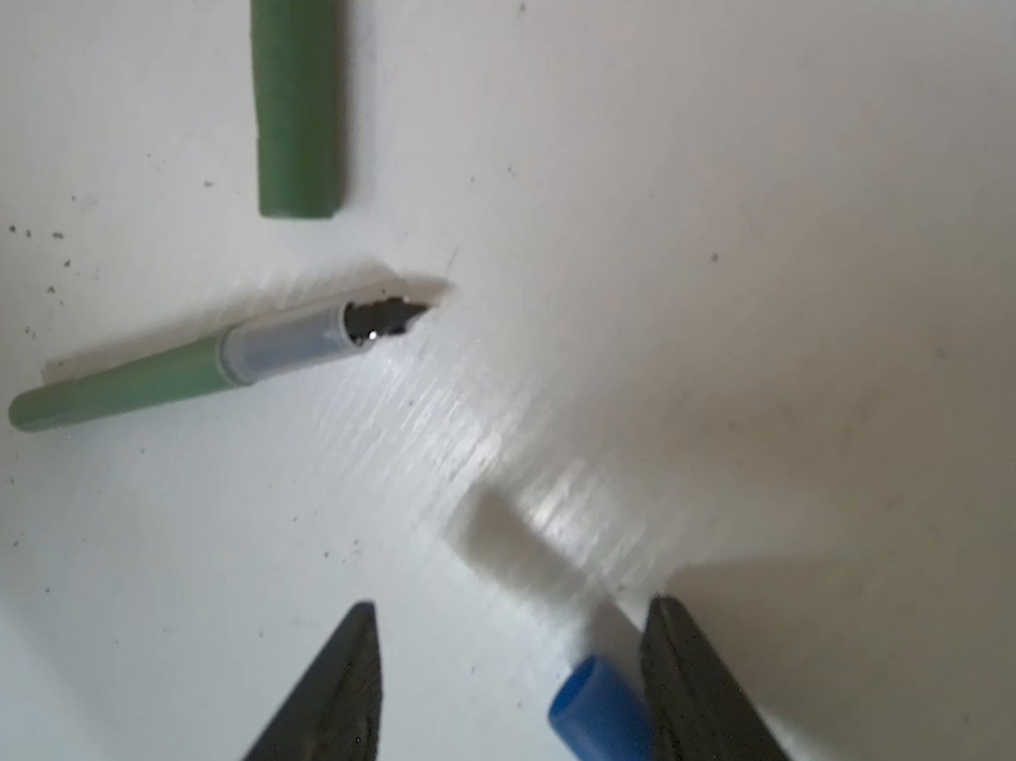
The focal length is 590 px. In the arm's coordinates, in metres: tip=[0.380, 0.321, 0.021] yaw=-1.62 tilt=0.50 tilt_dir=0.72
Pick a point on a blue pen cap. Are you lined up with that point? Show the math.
Blue pen cap: at (595, 715)
Where the gripper would land: (532, 592)
Error right in the image ≈ 0.013 m
Error up in the image ≈ -0.014 m
Image right, in the arm's axes = (cos(yaw), sin(yaw)) = (cos(-1.62), sin(-1.62)) = (-0.049, -0.999)
Image up, in the arm's axes = (-sin(yaw), cos(yaw)) = (0.999, -0.049)
Move = error right × image right + error up × image up = 0.013 × (-0.049, -0.999) + (-0.014) × (0.999, -0.049) = (-0.015, -0.012) m
Target = tip + move = (0.380, 0.321) + (-0.015, -0.012) = (0.365, 0.309) m
Length of the move = √((-0.015)² + (-0.012)²) = 0.019 m
Lined up (within 0.02 m)? 0.019 < 0.02, so yes
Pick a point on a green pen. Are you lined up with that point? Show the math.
Green pen: at (314, 334)
Where the gripper would land: (532, 592)
Error right in the image ≈ -0.037 m
Error up in the image ≈ 0.043 m
Image right, in the arm's axes = (cos(yaw), sin(yaw)) = (cos(-1.62), sin(-1.62)) = (-0.049, -0.999)
Image up, in the arm's axes = (-sin(yaw), cos(yaw)) = (0.999, -0.049)
Move = error right × image right + error up × image up = -0.037 × (-0.049, -0.999) + 0.043 × (0.999, -0.049) = (0.045, 0.035) m
Target = tip + move = (0.380, 0.321) + (0.045, 0.035) = (0.425, 0.356) m
Length of the move = √(0.045² + 0.035²) = 0.057 m
Lined up (within 0.02 m)? 0.057 ≥ 0.02, so no
